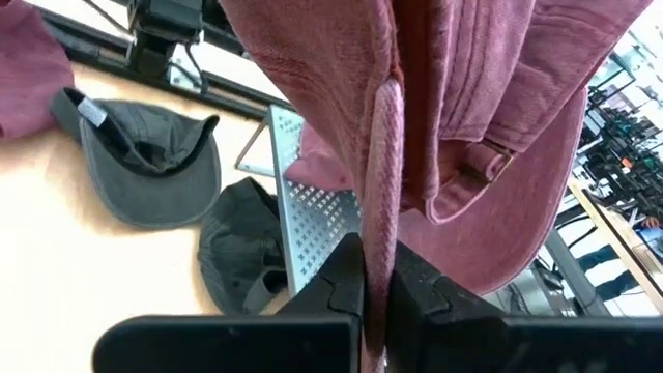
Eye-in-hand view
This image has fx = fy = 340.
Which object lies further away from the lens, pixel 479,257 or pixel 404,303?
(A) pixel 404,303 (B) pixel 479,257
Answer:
B
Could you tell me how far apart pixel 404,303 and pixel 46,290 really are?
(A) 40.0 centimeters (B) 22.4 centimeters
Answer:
A
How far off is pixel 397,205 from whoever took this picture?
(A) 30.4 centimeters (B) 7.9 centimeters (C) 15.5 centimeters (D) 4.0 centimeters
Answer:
B
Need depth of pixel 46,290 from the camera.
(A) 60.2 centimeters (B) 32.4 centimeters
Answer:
B
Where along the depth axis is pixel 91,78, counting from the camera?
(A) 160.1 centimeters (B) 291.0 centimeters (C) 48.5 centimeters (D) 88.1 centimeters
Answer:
C
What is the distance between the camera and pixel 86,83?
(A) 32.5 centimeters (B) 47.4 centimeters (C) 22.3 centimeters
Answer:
B
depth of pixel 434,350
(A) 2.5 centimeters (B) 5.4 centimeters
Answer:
B
